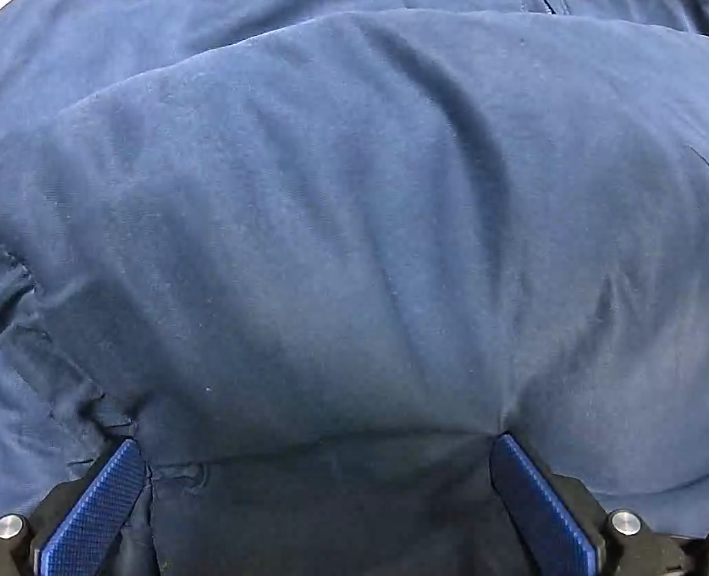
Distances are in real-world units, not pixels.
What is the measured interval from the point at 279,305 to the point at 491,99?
7.7 cm

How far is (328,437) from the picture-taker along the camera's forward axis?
100 mm

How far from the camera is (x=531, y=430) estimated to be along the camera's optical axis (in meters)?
0.10

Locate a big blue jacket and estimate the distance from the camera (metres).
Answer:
[355, 208], 0.098 metres

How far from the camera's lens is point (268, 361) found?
93mm

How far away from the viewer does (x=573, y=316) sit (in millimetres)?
102

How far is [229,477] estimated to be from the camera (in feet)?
0.34

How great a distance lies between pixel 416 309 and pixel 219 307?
0.04 meters

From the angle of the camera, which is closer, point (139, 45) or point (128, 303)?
point (128, 303)

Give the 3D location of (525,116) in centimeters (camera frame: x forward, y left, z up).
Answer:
(10.2, -4.8, 4.7)

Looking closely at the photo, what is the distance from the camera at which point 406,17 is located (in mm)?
107

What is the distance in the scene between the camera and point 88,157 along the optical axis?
9.3cm

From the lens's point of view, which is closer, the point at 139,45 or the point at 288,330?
the point at 288,330

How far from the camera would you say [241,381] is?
0.308ft

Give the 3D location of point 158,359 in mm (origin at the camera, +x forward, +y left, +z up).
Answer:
(93, 48, -17)

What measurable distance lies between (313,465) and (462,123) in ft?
0.32

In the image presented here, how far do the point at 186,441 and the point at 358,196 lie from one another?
7.6 cm
